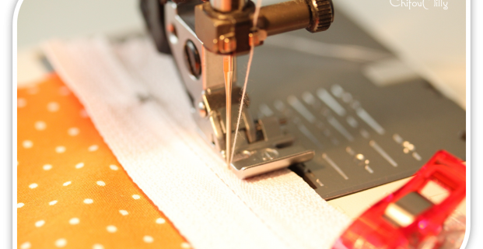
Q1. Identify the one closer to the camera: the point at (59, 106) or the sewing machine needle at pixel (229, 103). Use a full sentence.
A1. Weighing the point at (59, 106) against the sewing machine needle at pixel (229, 103) for camera distance, the nearer is the sewing machine needle at pixel (229, 103).

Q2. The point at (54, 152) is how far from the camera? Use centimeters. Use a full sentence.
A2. Along the camera's viewing axis, the point at (54, 152) is 18.1 centimeters out.

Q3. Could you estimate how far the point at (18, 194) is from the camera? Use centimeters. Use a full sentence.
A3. Along the camera's viewing axis, the point at (18, 194) is 16.7 centimeters out.

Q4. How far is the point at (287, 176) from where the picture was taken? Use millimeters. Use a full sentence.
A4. Seen from the camera, the point at (287, 176) lies at a depth of 171 millimeters.

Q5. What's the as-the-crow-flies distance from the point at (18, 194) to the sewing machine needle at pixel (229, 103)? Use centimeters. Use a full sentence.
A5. distance from the point at (18, 194) to the sewing machine needle at pixel (229, 103) is roughly 5.5 centimeters

